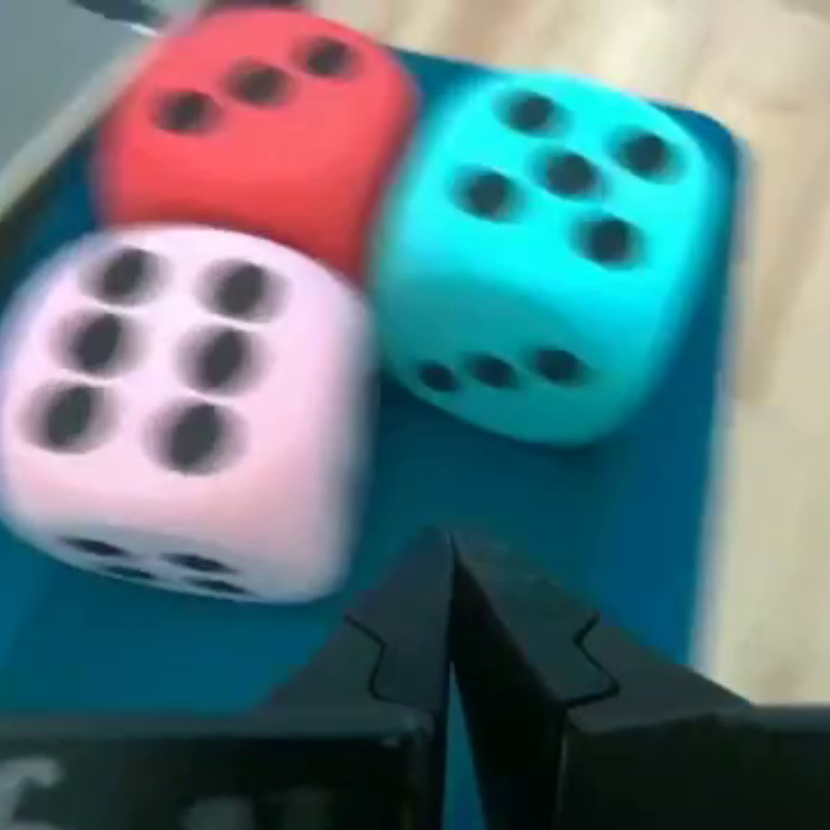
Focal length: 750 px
Input: Is the turquoise die at pixel (552, 217) to the left or right of the pink die at pixel (174, 427) in the image?
1: left
2: right
Output: 2: right
Input: Suppose the fingers open to 4 cm. Is the turquoise die at pixel (552, 217) narrow enough to slip between them?
1: Yes
2: No
Output: 2: No
Input: To reach the red die at pixel (266, 111), which way would the turquoise die at pixel (552, 217) need to slide across the image, right or left?
1: right
2: left
Output: 2: left
Input: To land on the pink die at pixel (174, 427), should the turquoise die at pixel (552, 217) move up or down on screen?
1: down
2: up
Output: 1: down
Input: Which direction in the image, down or up, should the red die at pixel (266, 111) be moved toward the pink die at pixel (174, 427)?
1: up
2: down
Output: 2: down
